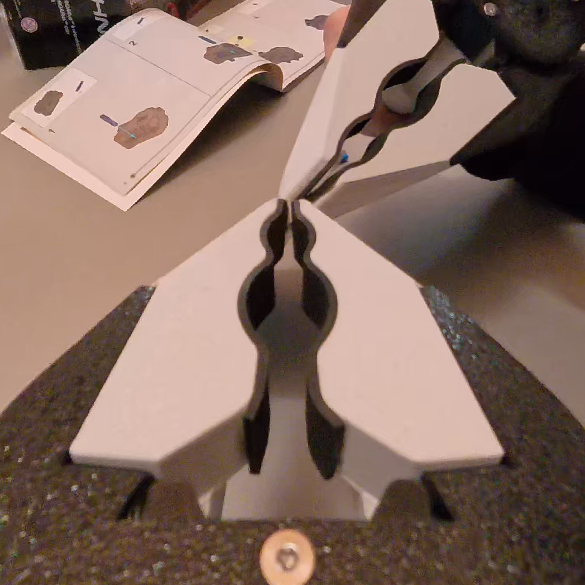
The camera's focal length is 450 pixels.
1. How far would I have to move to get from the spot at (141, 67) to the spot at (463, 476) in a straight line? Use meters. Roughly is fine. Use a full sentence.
The estimated distance from the spot at (463, 476) to the spot at (141, 67) is 0.35 m.
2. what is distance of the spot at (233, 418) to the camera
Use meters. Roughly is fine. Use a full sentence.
From where the picture was taken, the spot at (233, 418) is about 0.07 m away.
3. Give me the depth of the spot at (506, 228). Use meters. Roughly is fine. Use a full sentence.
In this image, the depth of the spot at (506, 228) is roughly 0.31 m.
